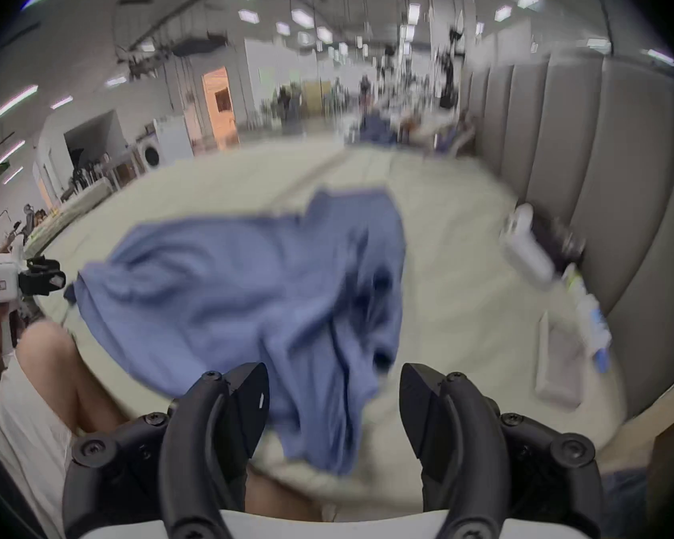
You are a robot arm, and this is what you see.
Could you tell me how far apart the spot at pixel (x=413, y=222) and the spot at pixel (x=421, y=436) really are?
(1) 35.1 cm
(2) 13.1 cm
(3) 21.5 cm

1

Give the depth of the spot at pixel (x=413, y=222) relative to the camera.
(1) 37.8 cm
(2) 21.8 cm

1

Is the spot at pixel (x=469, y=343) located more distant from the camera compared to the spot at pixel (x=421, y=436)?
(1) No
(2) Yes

2

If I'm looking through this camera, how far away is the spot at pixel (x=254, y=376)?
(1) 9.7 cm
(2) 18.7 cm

1

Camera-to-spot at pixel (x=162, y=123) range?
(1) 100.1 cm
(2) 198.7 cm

2

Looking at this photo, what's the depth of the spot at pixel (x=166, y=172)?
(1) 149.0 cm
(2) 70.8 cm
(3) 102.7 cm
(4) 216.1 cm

3

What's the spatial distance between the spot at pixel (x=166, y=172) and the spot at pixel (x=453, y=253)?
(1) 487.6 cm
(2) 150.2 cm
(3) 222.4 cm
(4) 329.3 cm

2

